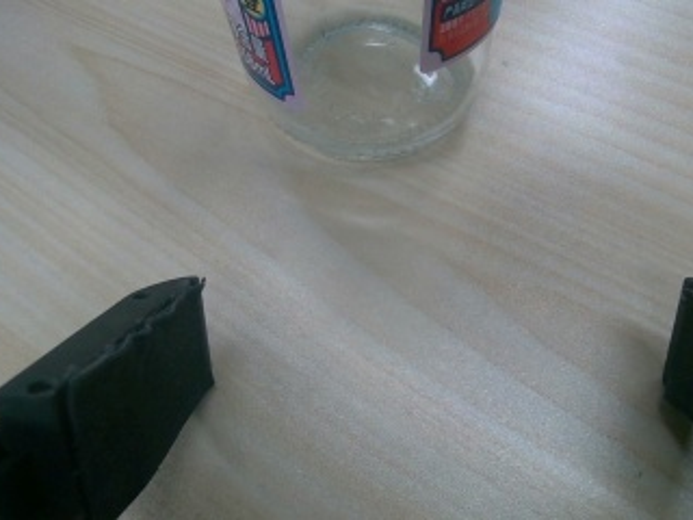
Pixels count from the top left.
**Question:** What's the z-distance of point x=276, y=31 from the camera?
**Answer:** 0.097m

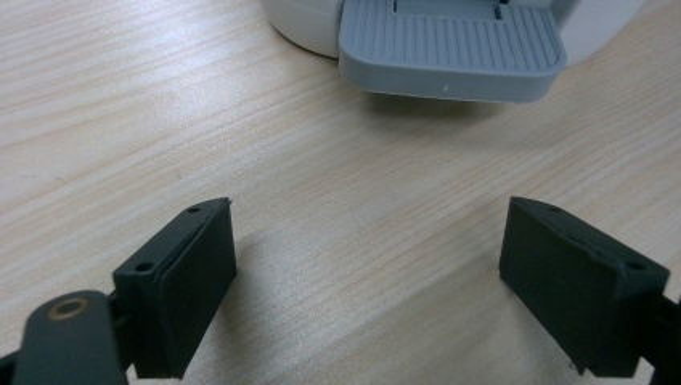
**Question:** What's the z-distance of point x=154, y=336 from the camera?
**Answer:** 0.062m

